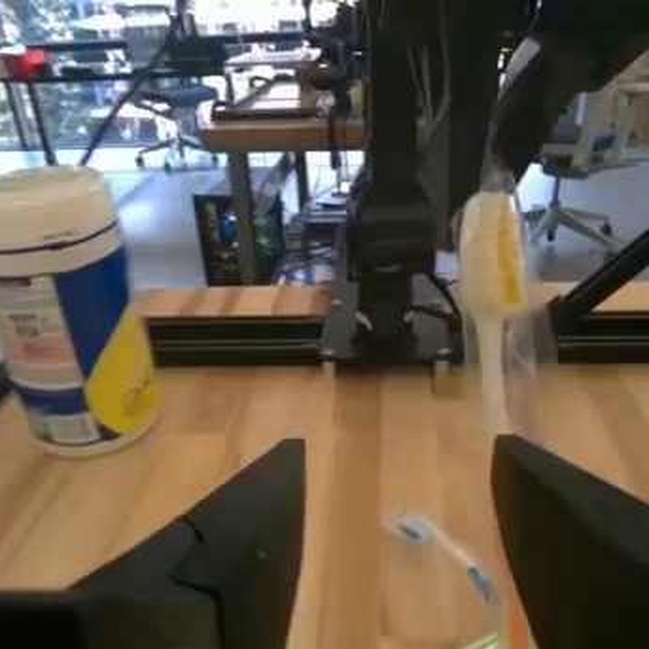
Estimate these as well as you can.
From the end effector fingertips to the toothbrush at (491, 243) it is 2.6in.
